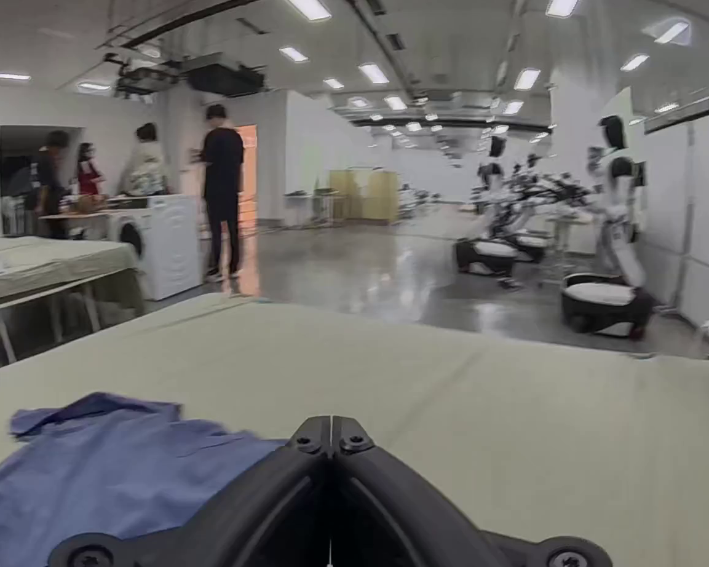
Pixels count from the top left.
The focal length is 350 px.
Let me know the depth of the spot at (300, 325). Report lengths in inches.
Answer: around 41.4 in
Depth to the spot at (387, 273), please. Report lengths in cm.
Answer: around 388.5 cm
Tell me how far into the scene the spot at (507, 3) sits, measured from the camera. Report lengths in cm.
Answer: around 504.7 cm
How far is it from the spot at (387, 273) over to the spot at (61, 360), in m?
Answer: around 3.413 m
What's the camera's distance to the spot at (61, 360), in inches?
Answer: around 26.8 in
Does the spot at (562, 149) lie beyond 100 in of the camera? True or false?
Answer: true
